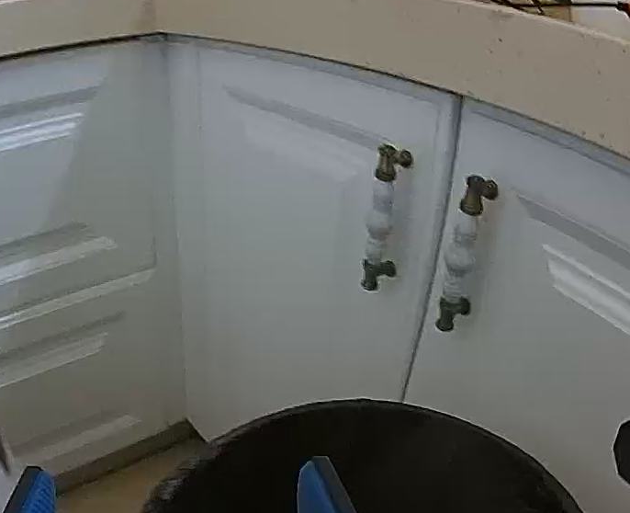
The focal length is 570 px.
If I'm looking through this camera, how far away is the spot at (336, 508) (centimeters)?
9.7 cm
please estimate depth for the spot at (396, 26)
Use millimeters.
361 mm
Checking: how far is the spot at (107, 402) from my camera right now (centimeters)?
78.6 cm
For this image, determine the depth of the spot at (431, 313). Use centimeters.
44.4 cm
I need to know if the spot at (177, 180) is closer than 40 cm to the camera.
no
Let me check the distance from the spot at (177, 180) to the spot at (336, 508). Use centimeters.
64.6 cm
